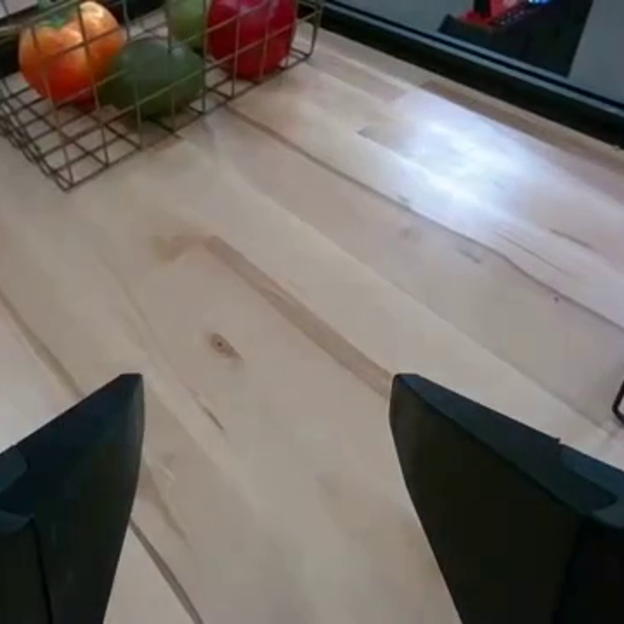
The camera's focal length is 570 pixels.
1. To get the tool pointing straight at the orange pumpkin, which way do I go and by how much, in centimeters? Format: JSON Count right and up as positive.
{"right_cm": -12.9, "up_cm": 8.6}
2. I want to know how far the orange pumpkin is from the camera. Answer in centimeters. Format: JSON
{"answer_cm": 40.8}
